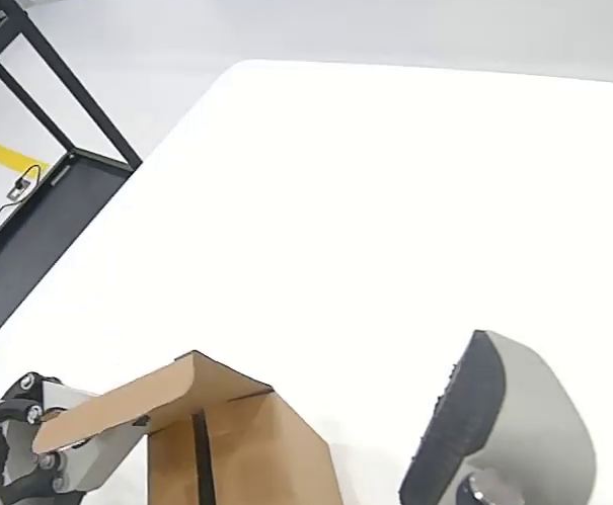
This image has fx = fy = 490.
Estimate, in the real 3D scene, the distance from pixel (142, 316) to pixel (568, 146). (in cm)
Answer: 36.7 centimeters
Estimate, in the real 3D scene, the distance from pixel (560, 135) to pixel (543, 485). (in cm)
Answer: 35.7 centimeters
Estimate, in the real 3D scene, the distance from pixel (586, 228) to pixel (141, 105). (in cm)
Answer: 194.8 centimeters
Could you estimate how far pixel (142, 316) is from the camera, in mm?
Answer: 433 millimeters
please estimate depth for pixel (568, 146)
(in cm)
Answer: 38.0 centimeters
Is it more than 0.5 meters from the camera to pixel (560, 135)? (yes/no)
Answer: no
